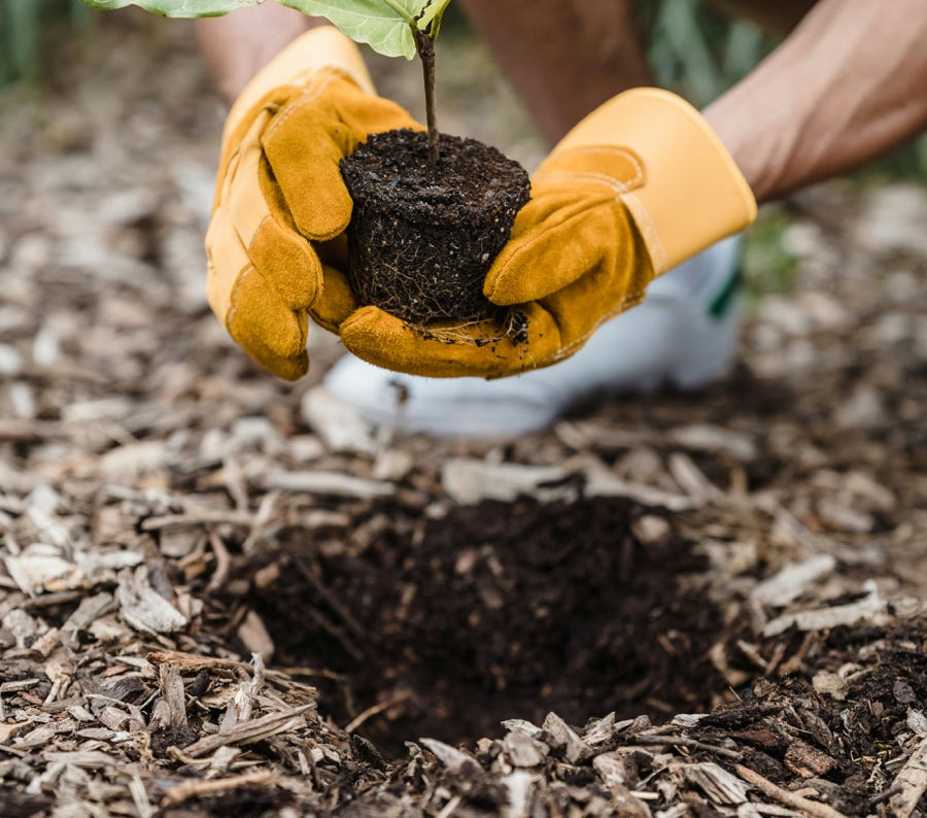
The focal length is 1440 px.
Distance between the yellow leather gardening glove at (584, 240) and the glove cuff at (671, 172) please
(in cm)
6.6
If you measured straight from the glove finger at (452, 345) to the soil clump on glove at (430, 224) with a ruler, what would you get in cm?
5.8
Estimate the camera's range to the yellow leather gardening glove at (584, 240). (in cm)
66.3
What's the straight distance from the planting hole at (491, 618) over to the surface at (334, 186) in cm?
25.3
